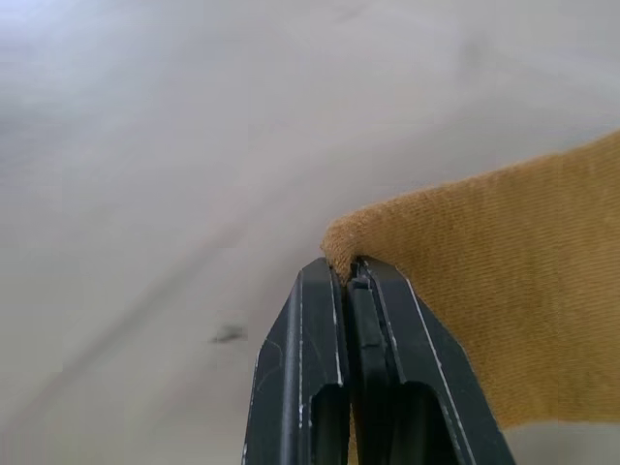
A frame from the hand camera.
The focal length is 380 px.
Q1. Where in the image do you see the mustard sock, and how far from the camera (in millimeters)? Format: JSON
A1. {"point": [484, 292], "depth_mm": 100}

Q2. Looking at this photo, what's the depth of the spot at column 602, row 322? Report lengths in millimeters. Format: JSON
A2. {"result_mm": 99}

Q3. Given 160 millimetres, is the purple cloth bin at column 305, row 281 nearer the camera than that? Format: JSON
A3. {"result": null}

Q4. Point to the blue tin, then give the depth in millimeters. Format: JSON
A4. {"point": null, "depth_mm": null}

